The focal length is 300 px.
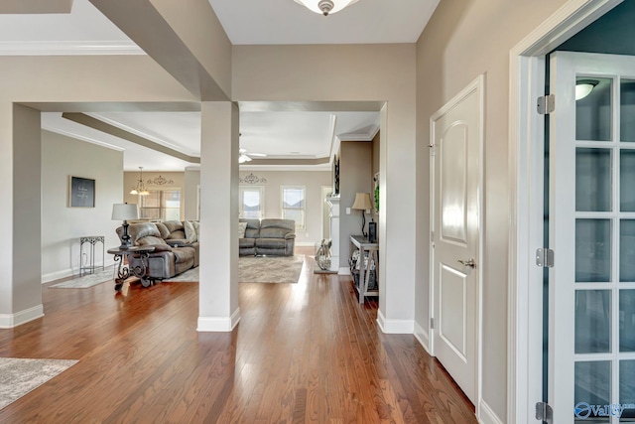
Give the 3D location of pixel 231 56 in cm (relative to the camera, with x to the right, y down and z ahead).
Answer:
(-90, -163, 315)

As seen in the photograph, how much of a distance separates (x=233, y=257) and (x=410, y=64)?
9.10ft

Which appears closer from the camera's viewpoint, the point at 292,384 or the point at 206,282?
the point at 292,384

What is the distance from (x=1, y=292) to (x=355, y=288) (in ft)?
14.3

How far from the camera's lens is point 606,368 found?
1520mm

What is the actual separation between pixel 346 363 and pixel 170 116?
194 inches

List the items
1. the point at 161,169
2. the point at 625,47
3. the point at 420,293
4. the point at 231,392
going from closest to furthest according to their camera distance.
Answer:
1. the point at 625,47
2. the point at 231,392
3. the point at 420,293
4. the point at 161,169

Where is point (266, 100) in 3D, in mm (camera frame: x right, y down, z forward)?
(-536, -1165, 3158)

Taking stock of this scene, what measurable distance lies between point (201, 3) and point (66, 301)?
4.30 metres

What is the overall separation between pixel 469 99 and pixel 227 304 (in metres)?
2.86

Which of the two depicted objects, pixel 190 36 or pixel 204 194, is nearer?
pixel 190 36

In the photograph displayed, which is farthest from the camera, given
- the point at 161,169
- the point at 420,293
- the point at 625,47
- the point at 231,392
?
the point at 161,169

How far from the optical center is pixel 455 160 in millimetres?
2246

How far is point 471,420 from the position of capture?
185 cm

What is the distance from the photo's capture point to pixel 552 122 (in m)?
1.47

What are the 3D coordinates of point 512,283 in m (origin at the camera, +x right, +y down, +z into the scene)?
(1.00, 0.37, 1.55)

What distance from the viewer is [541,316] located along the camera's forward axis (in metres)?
1.52

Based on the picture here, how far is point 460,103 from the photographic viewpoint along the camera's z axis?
2.16 meters

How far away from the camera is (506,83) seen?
1.64 metres

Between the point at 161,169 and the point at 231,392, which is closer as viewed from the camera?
the point at 231,392

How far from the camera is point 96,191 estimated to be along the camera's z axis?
6.38m

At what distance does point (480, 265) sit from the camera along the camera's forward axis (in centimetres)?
187

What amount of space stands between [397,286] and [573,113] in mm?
2162
